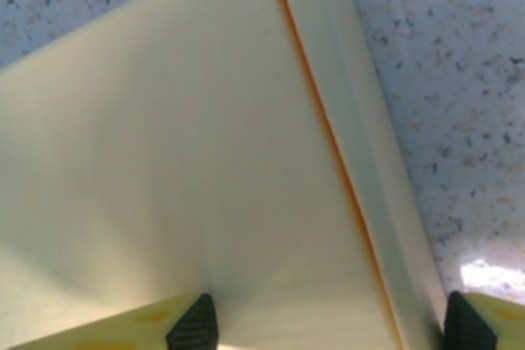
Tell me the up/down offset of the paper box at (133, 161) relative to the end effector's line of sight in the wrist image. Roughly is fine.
30 mm up
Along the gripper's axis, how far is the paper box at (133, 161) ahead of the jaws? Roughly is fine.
14 mm
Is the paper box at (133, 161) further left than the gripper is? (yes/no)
yes
